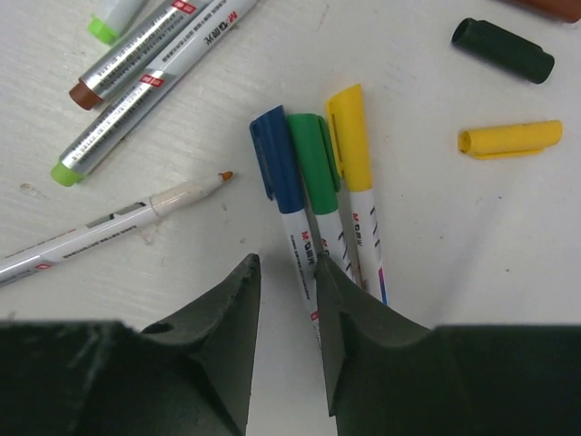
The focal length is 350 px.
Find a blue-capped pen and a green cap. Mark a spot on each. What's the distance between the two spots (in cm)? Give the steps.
Blue-capped pen: at (269, 129), depth ≈ 13.4 cm
Green cap: at (310, 132), depth ≈ 13.7 cm
Gap in the image plane ≈ 1.6 cm
Depth gap = 13.7 - 13.4 = 0.3 cm
Straight-line distance = √(gap in the image plane² + depth gap²) = √(1.6² + 0.3²) = 1.6 cm
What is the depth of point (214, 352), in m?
0.061
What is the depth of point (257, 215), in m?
0.152
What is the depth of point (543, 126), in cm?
15.0
